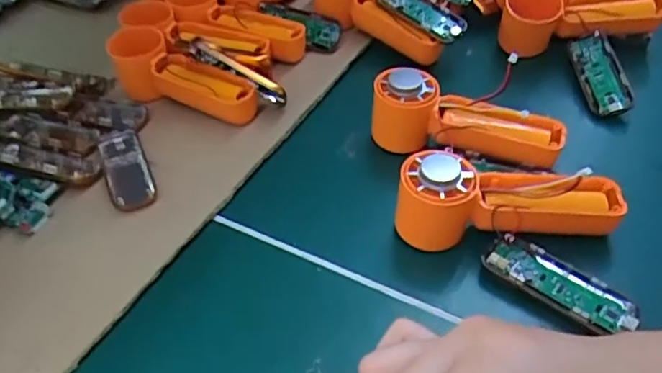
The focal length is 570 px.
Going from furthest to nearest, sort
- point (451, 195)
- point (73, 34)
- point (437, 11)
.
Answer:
point (73, 34), point (437, 11), point (451, 195)

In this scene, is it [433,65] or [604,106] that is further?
[433,65]

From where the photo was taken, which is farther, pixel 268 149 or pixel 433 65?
pixel 433 65

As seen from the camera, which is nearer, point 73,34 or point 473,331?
point 473,331

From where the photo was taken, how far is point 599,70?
443 mm

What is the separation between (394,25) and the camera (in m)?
0.47

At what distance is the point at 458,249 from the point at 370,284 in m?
0.06

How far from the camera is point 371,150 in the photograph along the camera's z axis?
0.42 meters

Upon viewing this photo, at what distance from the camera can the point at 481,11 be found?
51.1 cm

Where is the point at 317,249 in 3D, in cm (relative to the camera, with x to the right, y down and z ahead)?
(-0.8, 3.8, 34.9)

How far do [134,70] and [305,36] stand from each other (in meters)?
0.14

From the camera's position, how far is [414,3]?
484 millimetres

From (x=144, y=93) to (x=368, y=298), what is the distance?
10.24 inches

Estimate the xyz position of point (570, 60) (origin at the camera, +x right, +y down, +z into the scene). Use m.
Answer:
(0.192, -0.100, 0.458)

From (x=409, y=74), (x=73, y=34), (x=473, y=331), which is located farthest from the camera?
(x=73, y=34)

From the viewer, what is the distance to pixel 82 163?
0.41m

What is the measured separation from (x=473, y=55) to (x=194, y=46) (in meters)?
0.24

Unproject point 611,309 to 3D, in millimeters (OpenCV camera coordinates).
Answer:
(148, 65, 303)

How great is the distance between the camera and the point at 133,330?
1.040 feet

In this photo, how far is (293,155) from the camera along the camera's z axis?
1.350 ft

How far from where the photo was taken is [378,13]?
0.48m

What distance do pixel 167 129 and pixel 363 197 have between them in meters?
0.16

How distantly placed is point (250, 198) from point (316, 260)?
0.222 feet
